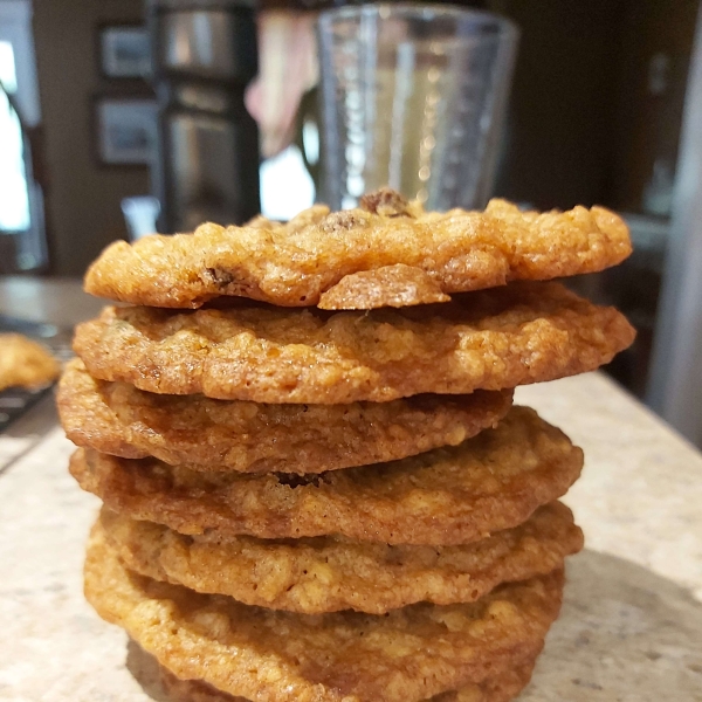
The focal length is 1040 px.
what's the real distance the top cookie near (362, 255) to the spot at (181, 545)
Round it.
about 2 inches
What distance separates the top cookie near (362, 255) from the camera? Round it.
about 6 inches
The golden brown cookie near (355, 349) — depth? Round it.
about 6 inches
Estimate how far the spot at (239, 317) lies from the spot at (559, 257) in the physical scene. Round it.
about 2 inches
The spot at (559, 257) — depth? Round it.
about 6 inches
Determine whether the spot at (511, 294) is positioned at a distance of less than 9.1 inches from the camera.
yes
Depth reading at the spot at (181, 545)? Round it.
about 6 inches
